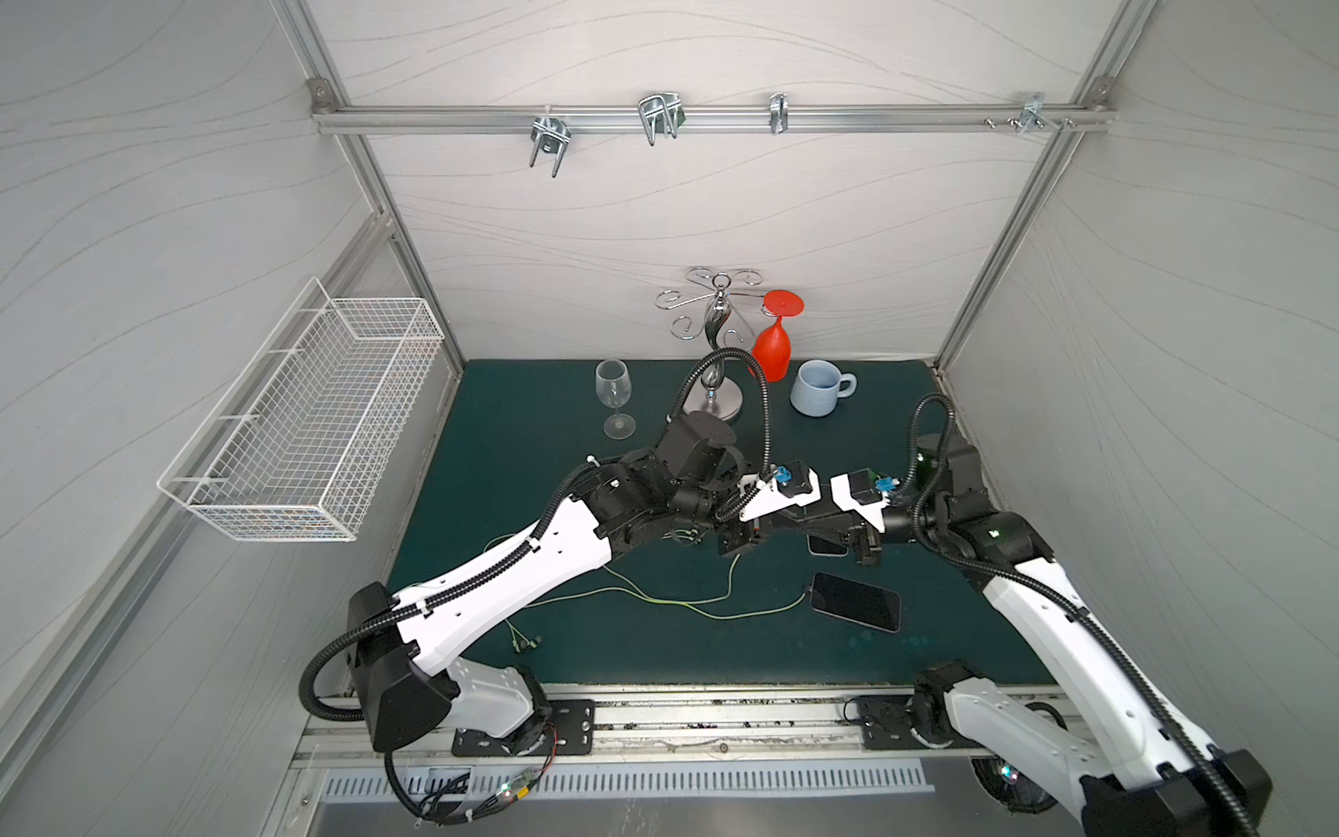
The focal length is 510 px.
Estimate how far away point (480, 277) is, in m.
1.077
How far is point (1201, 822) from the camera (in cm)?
36.9
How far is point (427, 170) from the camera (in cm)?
91.2
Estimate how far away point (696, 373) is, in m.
0.498
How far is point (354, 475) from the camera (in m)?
0.608
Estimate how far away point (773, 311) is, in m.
0.922
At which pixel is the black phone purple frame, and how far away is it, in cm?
(835, 593), 87.5 cm
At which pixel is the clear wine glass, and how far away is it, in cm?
(612, 378), 99.0 cm
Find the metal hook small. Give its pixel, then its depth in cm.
(778, 118), 79.5 cm
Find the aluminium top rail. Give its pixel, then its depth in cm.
(332, 118), 78.9 cm
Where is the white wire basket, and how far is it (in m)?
(303, 443), 0.697 m
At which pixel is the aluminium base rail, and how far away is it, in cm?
(637, 728), 76.4 cm
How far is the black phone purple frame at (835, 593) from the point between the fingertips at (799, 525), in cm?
30.7
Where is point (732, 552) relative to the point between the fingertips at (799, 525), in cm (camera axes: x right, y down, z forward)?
-9.0, 1.7, -5.9
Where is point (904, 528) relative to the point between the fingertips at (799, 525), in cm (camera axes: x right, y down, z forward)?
11.6, -0.5, -3.9
